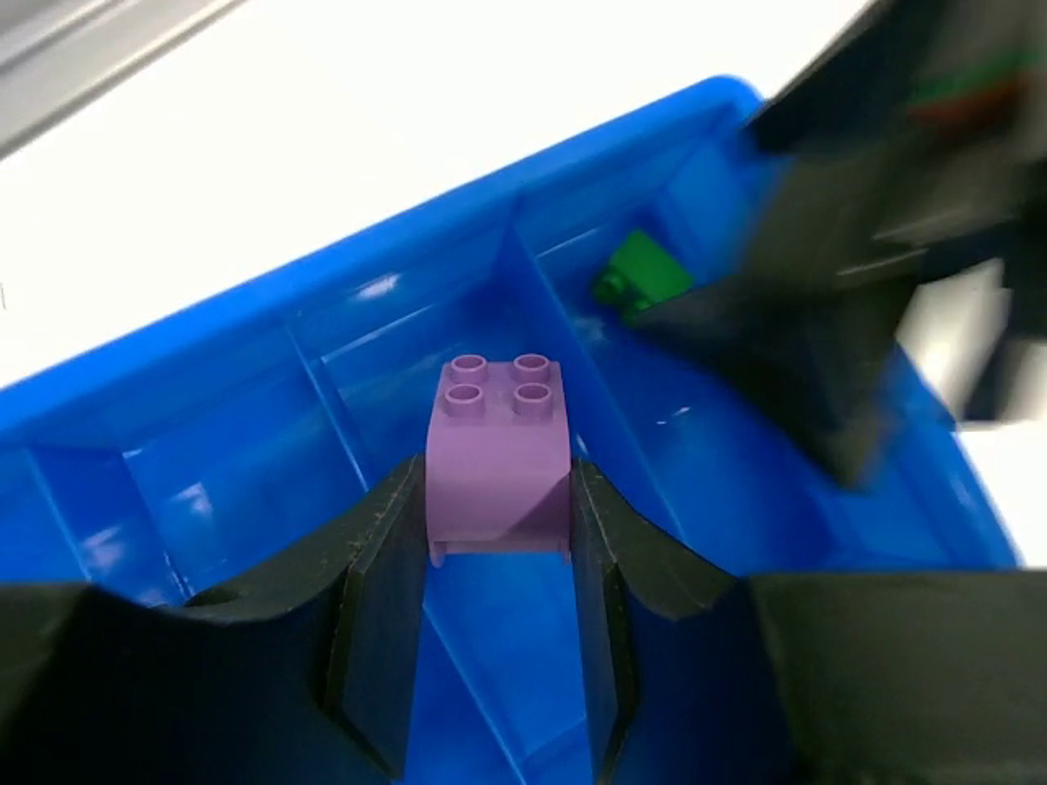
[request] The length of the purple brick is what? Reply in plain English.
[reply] Roughly 4.7 cm.
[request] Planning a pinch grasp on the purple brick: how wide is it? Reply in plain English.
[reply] About 3.1 cm across.
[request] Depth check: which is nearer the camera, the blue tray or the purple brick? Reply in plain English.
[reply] the purple brick
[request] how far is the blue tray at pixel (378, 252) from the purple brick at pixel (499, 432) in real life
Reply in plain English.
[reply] Straight line: 7.7 cm.
